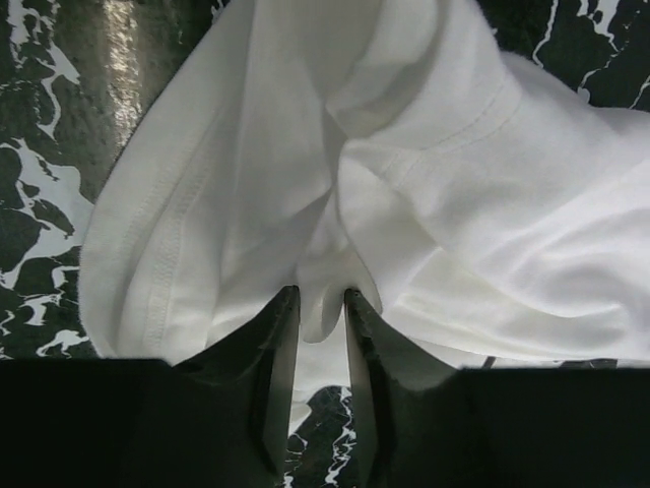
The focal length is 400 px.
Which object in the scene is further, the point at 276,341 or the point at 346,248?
the point at 346,248

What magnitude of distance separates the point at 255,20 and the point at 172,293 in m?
0.100

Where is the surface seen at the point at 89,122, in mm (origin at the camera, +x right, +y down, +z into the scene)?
(-69, -37, 115)

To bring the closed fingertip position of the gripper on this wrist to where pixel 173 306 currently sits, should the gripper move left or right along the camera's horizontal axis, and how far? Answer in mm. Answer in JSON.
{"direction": "left", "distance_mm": 59}

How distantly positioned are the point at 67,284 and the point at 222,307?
0.057m

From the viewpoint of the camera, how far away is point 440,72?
0.109 metres

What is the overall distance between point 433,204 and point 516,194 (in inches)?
1.13

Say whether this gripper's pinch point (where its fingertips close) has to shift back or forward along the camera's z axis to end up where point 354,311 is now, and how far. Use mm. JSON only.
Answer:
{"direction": "back", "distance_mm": 34}

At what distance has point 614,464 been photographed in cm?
2.9

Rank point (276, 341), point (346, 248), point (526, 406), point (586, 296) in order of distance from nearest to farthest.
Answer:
point (526, 406) → point (276, 341) → point (346, 248) → point (586, 296)

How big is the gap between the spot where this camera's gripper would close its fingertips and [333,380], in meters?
0.067

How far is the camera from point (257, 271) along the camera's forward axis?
15.9 centimetres

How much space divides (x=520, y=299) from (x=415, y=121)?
0.347ft

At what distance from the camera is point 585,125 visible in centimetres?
12.9

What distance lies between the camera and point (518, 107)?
118 mm

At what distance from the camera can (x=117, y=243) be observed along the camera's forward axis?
14.1 cm

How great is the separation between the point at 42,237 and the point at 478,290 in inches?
6.75

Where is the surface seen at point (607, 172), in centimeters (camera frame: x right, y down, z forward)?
(10.1, -2.7, 14.0)

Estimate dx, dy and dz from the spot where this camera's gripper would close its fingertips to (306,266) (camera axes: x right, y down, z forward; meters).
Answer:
(-0.006, -0.011, 0.014)

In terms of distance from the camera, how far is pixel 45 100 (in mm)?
109

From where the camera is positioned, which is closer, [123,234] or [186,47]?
[186,47]

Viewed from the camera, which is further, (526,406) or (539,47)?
(539,47)

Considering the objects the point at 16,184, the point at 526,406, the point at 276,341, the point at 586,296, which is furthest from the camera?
the point at 586,296

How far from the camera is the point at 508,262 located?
163mm

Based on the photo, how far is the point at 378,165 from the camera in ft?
0.444

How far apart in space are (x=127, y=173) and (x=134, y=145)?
0.034ft

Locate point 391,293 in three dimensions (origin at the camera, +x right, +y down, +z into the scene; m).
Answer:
(0.028, 0.019, 0.170)
